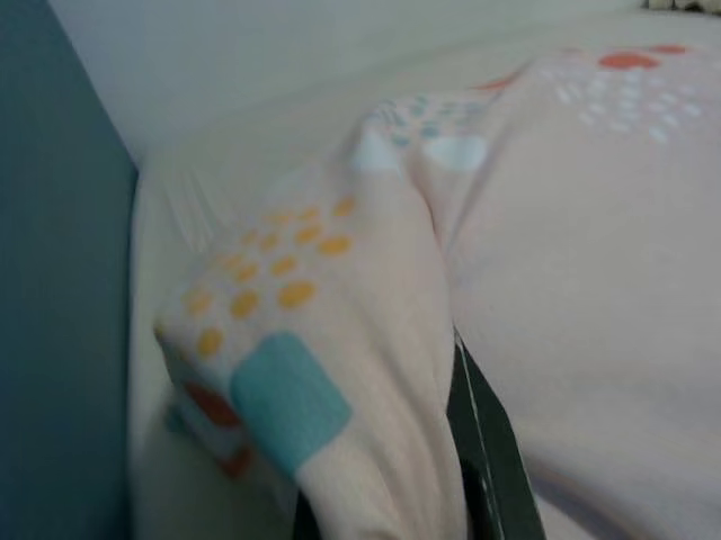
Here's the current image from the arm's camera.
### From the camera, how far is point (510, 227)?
123 millimeters

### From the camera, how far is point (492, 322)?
105 millimeters

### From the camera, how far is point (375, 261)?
86 millimeters

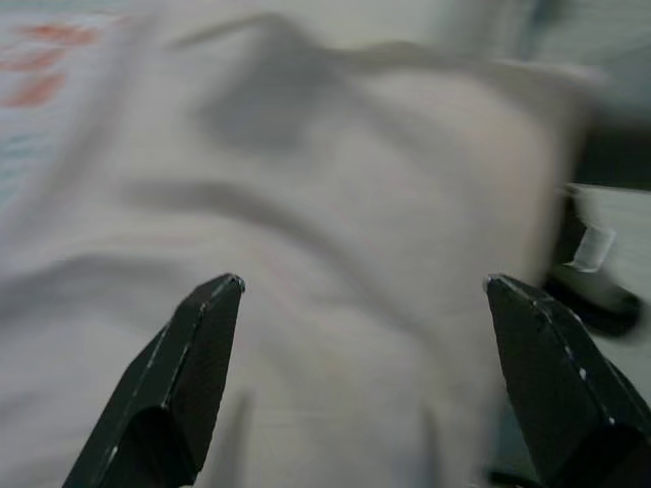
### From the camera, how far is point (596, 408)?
66 millimeters

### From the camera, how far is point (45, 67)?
264 millimeters

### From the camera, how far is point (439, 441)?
144 millimeters

